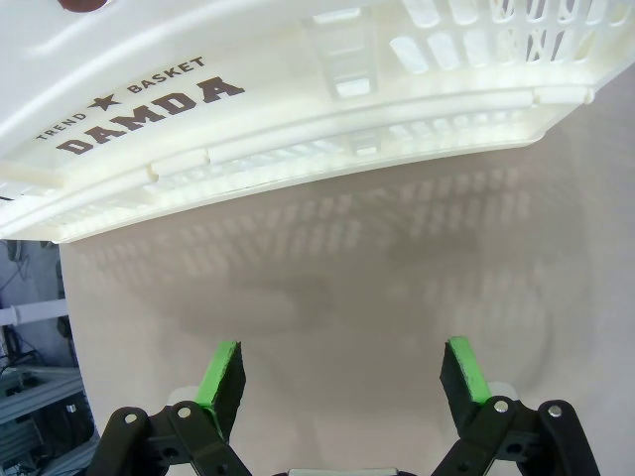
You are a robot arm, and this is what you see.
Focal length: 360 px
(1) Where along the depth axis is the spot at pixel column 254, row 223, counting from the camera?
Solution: 22.6 cm
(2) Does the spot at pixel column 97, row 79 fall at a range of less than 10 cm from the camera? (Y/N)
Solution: Y
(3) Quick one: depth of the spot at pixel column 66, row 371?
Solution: 111.6 cm
